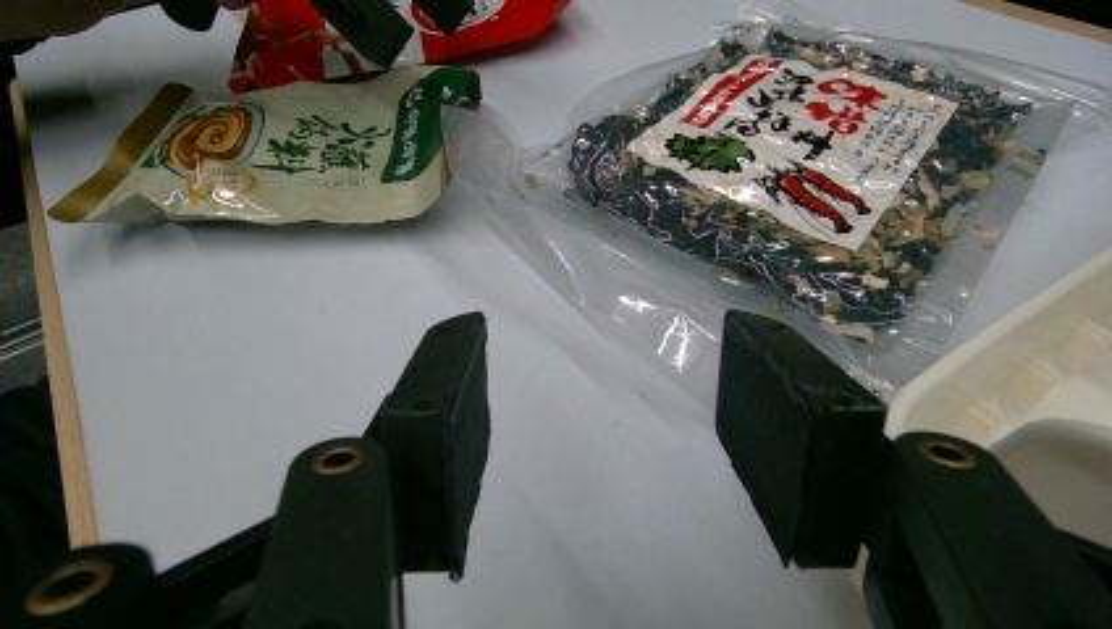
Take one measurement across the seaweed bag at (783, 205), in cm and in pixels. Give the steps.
Real span ≈ 17.9 cm
Edge pixels: (526, 163), (997, 240)
Apparent span = √((997 - 526)² + (240 - 163)²) = 477 px
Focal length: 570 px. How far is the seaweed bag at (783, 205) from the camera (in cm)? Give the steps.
Depth = focal length · real span / apparent span = 570 · 17.9 / 477 = 21.4 cm
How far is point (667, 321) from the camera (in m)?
0.200
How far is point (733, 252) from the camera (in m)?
0.203
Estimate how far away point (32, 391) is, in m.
0.314
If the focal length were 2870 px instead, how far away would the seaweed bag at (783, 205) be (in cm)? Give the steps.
Depth = focal length · real span / apparent span = 2870 · 17.9 / 477 = 107.7 cm
